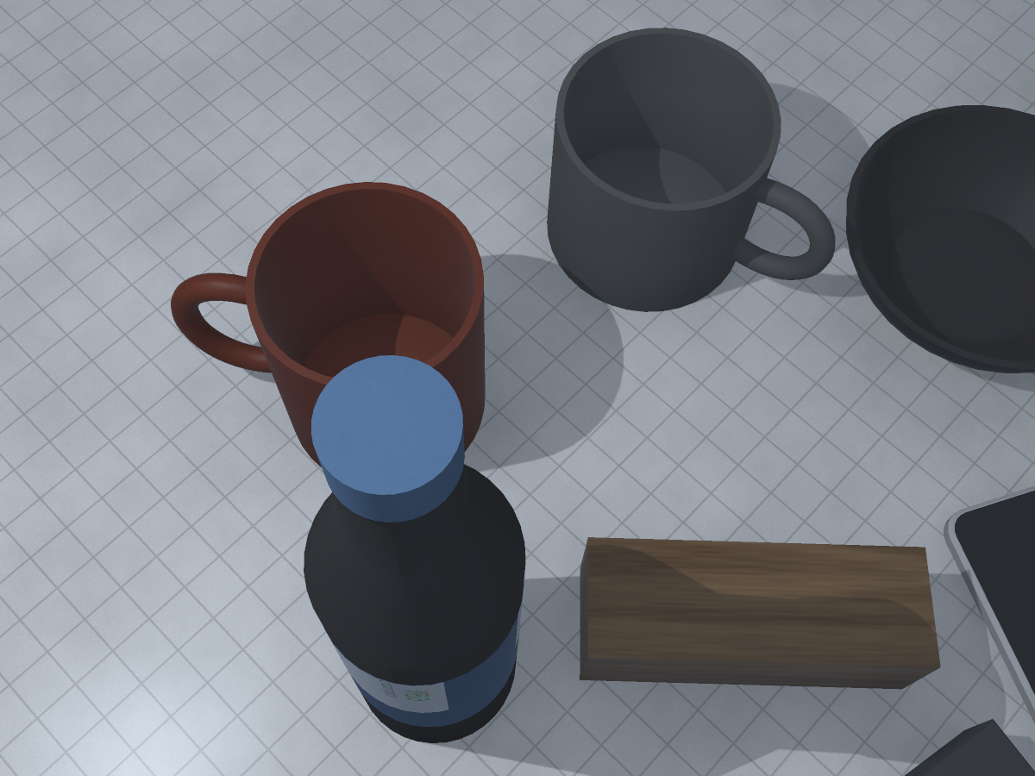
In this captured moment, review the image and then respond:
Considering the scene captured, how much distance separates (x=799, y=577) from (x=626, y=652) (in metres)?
0.07

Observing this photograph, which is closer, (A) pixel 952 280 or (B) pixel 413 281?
(B) pixel 413 281

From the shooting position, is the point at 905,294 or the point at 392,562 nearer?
the point at 392,562

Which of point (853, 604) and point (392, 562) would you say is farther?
point (853, 604)

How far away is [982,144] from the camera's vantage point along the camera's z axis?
1.690 feet

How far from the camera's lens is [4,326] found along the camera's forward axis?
49.5 centimetres

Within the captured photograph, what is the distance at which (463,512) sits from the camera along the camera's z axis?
0.866 feet

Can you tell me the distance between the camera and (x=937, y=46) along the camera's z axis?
0.57m

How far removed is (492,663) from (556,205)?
0.700 ft

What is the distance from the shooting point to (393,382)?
234mm

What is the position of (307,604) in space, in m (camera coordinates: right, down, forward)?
(-0.081, 0.084, 0.448)

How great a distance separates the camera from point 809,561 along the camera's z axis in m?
0.42

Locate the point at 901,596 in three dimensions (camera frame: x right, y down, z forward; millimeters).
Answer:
(136, 74, 412)

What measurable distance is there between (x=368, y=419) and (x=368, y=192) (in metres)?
0.20

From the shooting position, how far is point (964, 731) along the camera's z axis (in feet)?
1.40

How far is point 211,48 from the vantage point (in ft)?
1.84

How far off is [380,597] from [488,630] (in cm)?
3.7

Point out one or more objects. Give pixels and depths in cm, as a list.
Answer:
- mug [668, 150]: 53.5 cm
- bowl [951, 234]: 52.0 cm
